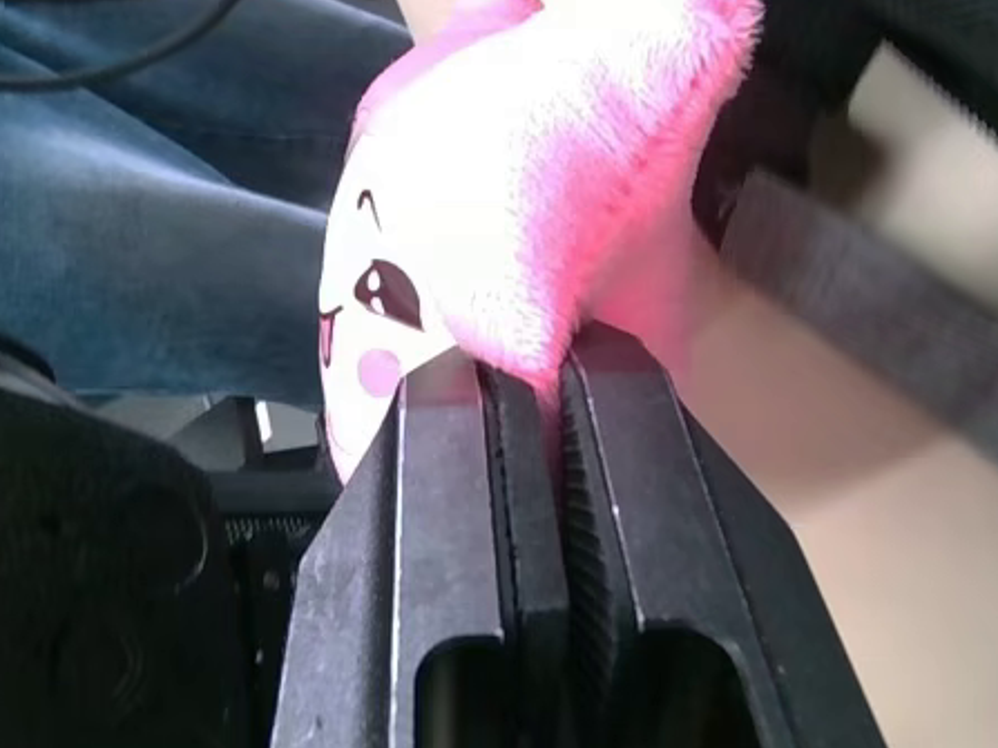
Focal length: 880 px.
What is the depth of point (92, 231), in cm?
52.0
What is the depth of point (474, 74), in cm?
9.5
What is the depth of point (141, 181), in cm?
54.8
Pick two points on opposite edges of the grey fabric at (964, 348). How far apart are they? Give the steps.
Physical span ≈ 1.7 cm
Opposite edges: (925, 404), (989, 315)
Apparent span = √((989 - 925)² + (404 - 315)²) = 110 px
